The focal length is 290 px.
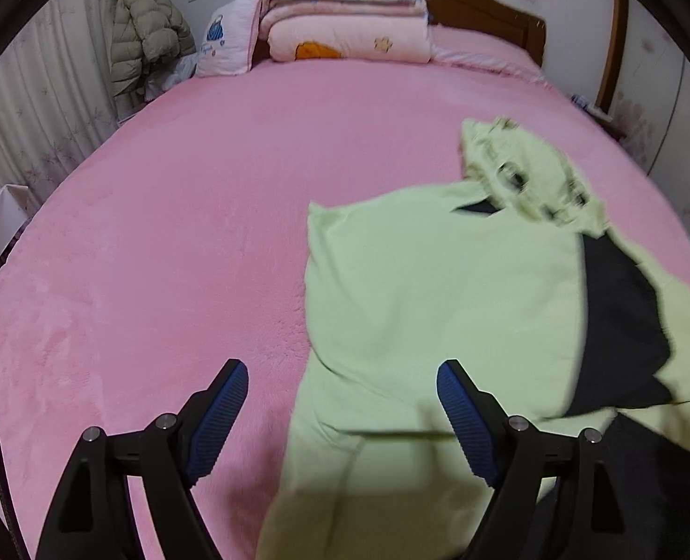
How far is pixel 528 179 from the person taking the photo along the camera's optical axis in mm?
334

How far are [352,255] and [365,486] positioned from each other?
0.20 meters

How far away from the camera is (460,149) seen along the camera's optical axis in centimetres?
43.1

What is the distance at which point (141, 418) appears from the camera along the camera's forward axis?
18.2 cm

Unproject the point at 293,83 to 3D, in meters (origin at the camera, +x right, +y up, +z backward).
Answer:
(-0.144, 0.568, -0.675)

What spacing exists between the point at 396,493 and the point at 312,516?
0.185ft

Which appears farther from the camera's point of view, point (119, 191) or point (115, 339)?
point (119, 191)

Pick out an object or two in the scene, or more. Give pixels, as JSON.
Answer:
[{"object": "pillow", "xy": [224, 42]}]

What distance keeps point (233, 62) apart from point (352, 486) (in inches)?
50.20

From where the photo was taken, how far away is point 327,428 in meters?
0.17

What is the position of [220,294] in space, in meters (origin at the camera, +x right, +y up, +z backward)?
(-0.121, -0.014, -0.261)

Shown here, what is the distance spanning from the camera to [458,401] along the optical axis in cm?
9.4

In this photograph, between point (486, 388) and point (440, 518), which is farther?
point (486, 388)

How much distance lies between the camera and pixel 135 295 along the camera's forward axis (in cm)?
26.3

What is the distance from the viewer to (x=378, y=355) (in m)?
0.21

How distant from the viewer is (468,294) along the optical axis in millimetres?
248

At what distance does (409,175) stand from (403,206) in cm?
9.6
